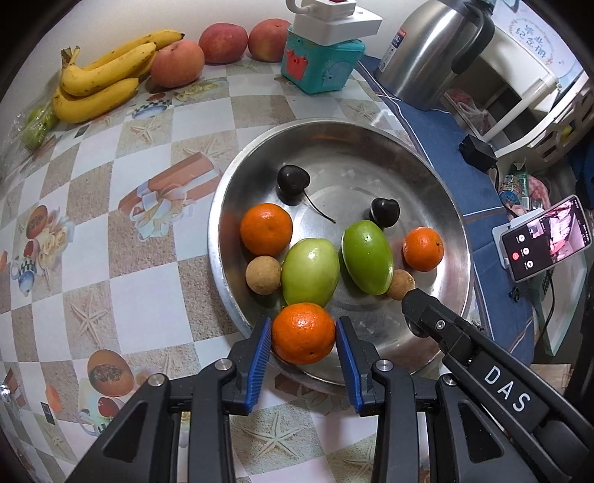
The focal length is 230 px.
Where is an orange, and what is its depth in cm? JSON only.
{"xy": [304, 329], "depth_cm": 10.6}
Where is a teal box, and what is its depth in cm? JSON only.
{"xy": [316, 67], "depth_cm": 18.7}
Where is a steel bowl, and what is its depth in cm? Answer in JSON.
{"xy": [353, 163], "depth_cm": 20.5}
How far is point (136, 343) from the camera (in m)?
0.129
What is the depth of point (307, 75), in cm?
20.2
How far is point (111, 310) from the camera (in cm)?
13.0
